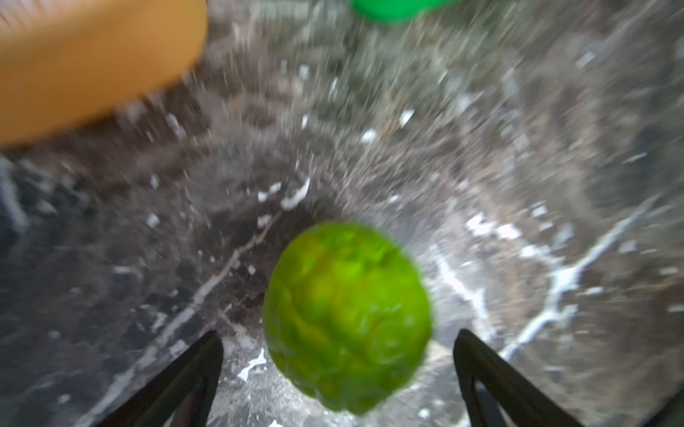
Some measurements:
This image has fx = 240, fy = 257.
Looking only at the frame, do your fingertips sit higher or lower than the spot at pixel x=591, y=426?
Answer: Higher.
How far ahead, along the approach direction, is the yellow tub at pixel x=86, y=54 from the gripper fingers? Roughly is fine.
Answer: Around 0.04 meters.
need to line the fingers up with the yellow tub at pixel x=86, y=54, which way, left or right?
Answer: Left.
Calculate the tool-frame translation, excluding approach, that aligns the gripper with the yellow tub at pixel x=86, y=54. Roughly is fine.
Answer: 0.09 meters to the left and 0.10 meters up.
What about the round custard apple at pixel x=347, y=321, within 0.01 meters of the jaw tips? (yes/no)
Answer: No.
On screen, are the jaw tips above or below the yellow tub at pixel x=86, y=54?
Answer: Below.
